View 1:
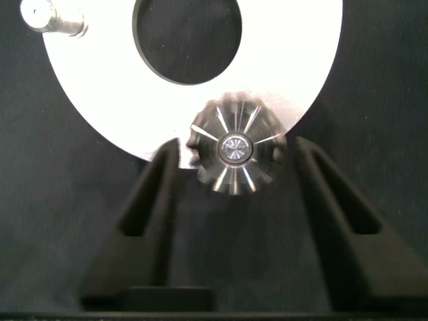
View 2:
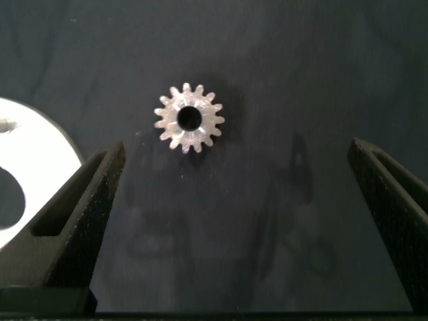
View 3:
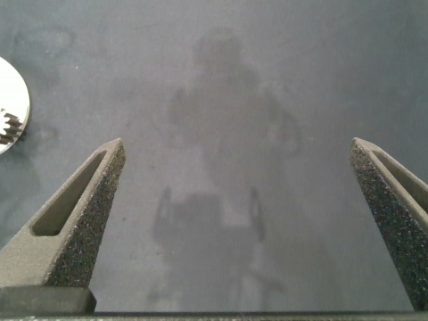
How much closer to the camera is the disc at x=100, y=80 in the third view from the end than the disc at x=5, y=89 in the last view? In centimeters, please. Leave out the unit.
20.0
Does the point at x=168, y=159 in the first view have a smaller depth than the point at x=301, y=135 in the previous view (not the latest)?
yes
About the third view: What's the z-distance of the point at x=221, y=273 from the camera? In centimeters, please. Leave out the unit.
34.8
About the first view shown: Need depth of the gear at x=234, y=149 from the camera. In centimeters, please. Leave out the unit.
11.4
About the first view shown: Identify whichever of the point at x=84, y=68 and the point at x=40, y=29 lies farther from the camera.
point at x=84, y=68
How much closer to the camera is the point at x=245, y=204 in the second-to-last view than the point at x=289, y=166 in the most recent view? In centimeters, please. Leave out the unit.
15.4
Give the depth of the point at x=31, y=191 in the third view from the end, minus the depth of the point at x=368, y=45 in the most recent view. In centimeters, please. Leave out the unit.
-21.2
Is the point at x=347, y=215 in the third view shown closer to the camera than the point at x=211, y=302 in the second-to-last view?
no
